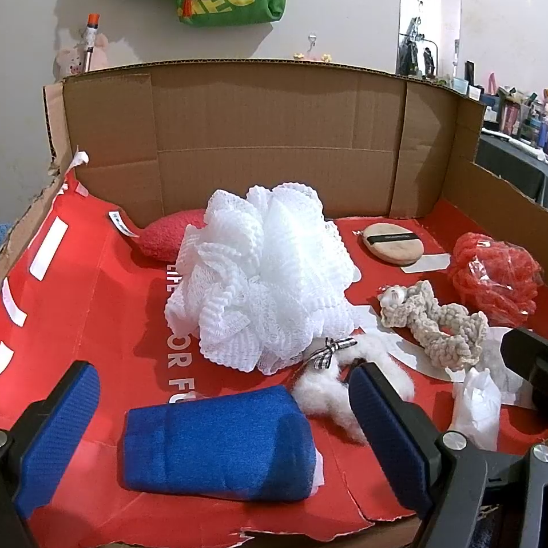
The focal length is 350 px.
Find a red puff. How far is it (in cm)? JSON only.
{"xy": [160, 239], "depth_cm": 23.9}
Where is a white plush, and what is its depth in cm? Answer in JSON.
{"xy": [318, 392], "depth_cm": 14.3}
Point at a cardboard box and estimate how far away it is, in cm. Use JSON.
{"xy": [166, 134], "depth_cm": 25.2}
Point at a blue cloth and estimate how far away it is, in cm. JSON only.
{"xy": [242, 446], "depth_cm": 12.5}
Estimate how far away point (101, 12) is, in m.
0.863
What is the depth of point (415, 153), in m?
0.278
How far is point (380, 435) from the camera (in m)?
0.083
